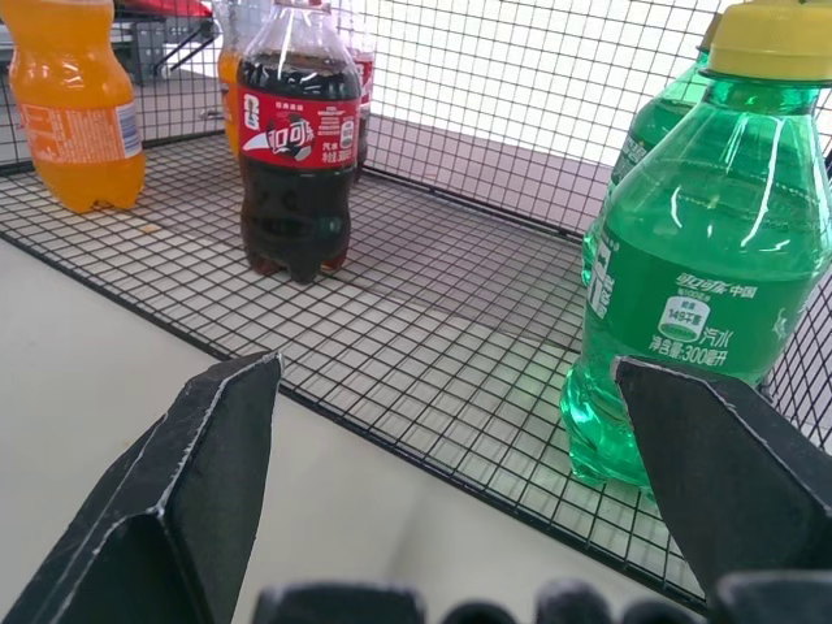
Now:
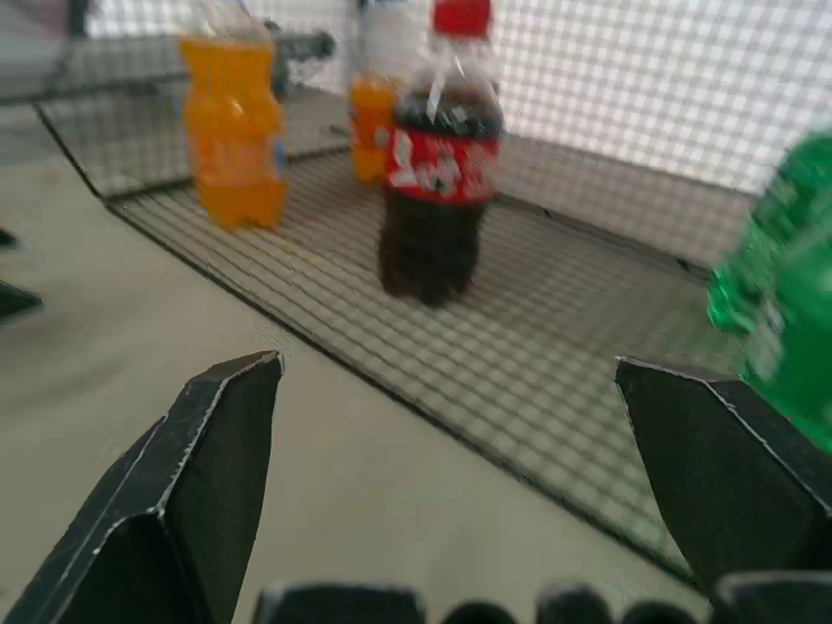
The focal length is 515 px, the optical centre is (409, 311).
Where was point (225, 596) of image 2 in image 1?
on the gripper
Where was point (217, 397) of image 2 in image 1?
on the gripper
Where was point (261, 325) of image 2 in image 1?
[108, 311]
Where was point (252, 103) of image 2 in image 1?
[92, 67]
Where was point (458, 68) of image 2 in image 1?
[305, 25]
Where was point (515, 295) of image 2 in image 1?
[395, 269]
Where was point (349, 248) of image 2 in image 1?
[218, 229]
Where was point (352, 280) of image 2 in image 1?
[219, 260]
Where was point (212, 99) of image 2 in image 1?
[38, 60]
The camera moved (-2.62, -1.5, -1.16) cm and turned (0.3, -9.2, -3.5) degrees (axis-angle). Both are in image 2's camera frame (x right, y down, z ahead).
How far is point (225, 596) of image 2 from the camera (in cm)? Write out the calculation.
Match in image 1: it moves with the camera, so can't triangulate
Depth ≈ 7.1 cm
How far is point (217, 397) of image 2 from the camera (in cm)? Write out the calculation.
Match in image 1: it moves with the camera, so can't triangulate
Depth ≈ 7.3 cm
